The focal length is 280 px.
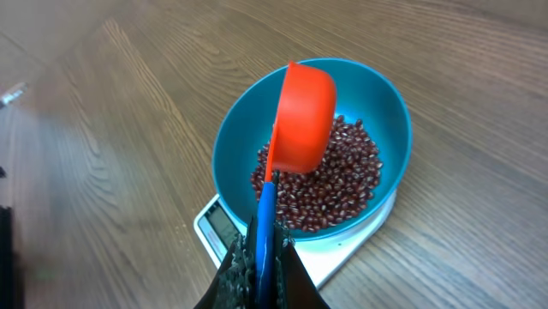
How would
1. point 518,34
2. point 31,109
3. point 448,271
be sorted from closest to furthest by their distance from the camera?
point 448,271
point 518,34
point 31,109

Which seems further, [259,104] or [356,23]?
[356,23]

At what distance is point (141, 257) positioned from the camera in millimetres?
361

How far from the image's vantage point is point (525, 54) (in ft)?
0.97

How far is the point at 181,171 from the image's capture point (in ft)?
1.32

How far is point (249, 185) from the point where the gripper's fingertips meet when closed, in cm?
18.4

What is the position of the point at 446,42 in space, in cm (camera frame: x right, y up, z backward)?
(21.5, 13.6, -33.9)

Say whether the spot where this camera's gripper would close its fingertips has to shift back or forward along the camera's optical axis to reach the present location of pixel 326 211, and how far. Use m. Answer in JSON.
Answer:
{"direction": "forward", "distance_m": 0.151}

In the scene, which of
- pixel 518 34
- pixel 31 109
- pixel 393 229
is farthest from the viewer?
pixel 31 109

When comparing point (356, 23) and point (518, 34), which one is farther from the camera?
point (356, 23)

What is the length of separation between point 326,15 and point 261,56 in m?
0.12

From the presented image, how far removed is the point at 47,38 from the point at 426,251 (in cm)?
95.7

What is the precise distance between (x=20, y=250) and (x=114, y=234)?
0.21 m

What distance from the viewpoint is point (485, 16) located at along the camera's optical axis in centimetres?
33.5

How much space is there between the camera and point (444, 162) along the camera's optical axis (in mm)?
276

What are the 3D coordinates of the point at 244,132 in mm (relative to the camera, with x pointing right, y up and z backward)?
(-28, 21, -286)

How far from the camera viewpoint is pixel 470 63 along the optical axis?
0.32 m

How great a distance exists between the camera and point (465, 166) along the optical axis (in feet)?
0.88

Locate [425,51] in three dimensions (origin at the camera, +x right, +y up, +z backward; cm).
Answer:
(19.2, 12.7, -34.4)

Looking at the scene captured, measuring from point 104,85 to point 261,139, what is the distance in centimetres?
48.7

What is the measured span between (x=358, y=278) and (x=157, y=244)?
0.822 feet

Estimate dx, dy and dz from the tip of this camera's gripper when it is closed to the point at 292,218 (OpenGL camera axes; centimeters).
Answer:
(1.9, -2.4, -15.8)

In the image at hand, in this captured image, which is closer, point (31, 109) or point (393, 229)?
point (393, 229)

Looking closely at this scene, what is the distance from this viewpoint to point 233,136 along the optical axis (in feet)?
0.91

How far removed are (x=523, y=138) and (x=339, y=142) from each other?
0.17 m

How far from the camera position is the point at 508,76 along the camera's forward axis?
0.29m

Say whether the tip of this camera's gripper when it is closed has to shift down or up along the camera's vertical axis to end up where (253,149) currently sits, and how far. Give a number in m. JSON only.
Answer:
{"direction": "up", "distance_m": 0.039}
